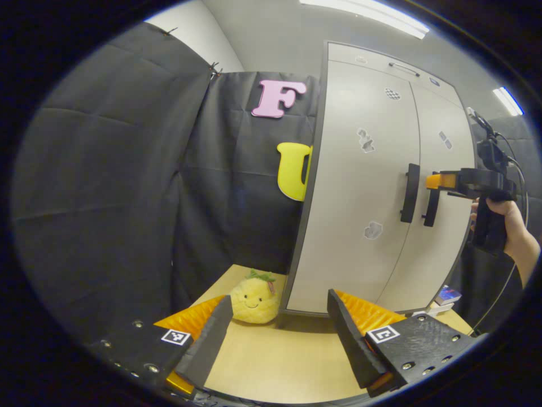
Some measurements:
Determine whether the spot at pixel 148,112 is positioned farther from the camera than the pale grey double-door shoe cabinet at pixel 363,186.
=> yes
